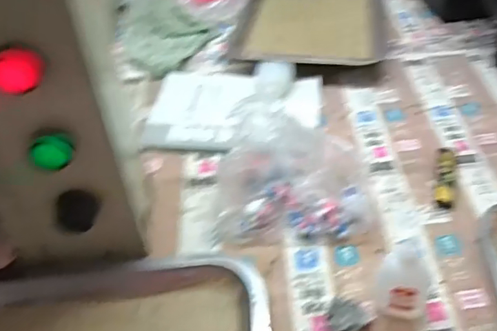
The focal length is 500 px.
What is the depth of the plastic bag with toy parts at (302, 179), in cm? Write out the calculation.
Opposite edges: (217, 173), (365, 173)
Actual span ≈ 14.0 cm
Apparent span = 365 - 217 = 148 px
Depth = focal length × actual span / apparent span = 500 × 14.0 / 148 = 47.3 cm
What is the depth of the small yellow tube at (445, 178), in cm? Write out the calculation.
Opposite edges: (447, 147), (443, 208)
Actual span ≈ 6.5 cm
Apparent span = √((447 - 443)² + (208 - 147)²) = 61 px
Depth = focal length × actual span / apparent span = 500 × 6.5 / 61 = 53.3 cm
